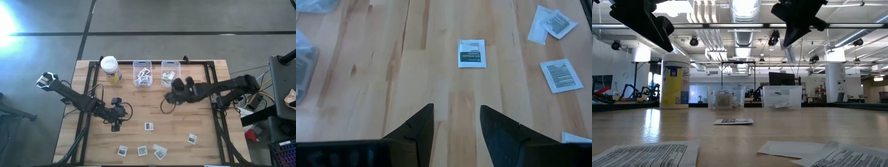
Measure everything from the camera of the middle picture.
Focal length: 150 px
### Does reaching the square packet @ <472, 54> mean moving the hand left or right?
The answer is right.

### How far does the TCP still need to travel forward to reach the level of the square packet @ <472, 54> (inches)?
7 inches more.

